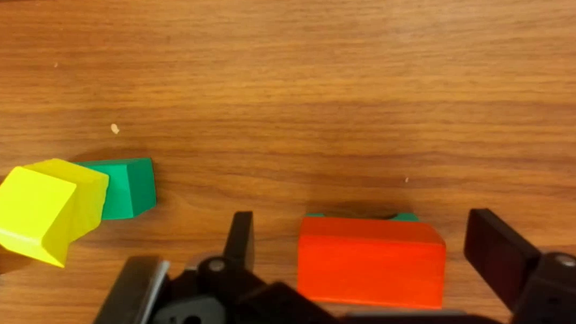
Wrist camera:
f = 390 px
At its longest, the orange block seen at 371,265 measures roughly 64 millimetres.
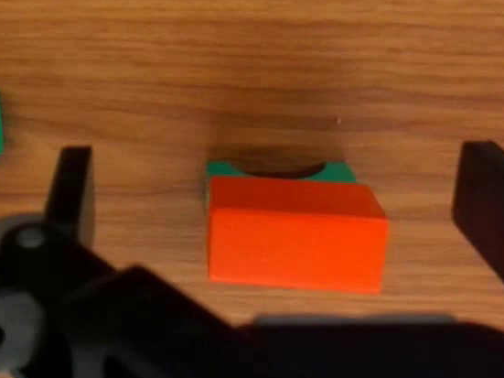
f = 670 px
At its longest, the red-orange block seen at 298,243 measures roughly 64 millimetres.
